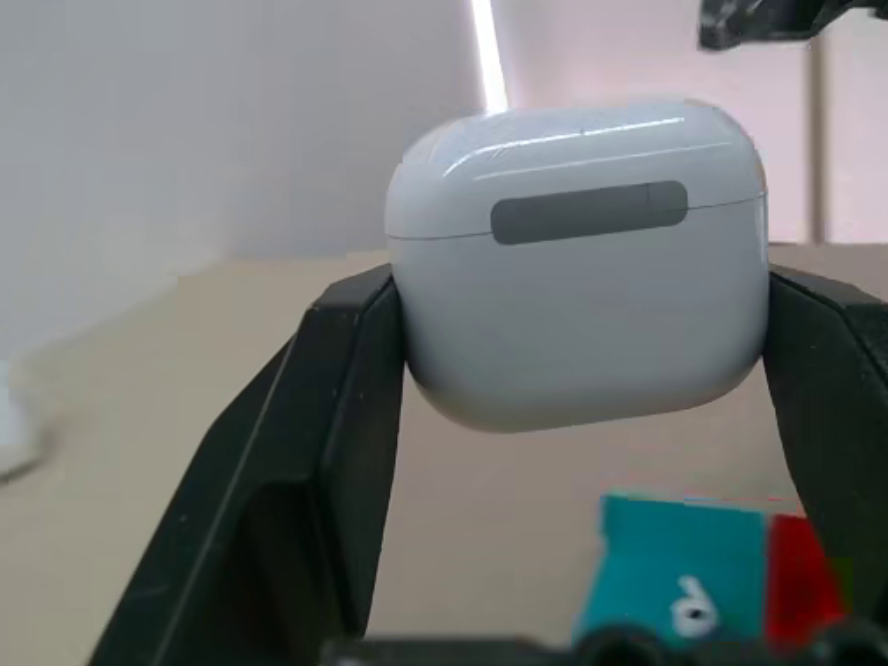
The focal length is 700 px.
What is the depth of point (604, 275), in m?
0.09
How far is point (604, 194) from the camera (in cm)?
8.7
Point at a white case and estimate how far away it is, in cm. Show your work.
Pixel: (579, 260)
Opposite edges: (395, 282), (765, 251)
Apparent span = √((765 − 395)² + (282 − 251)²) = 371 px
Physical span ≈ 4.9 cm
Depth = focal length × physical span ÷ apparent span = 700 × 4.9 ÷ 371 = 9.2 cm
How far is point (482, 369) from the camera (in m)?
0.09
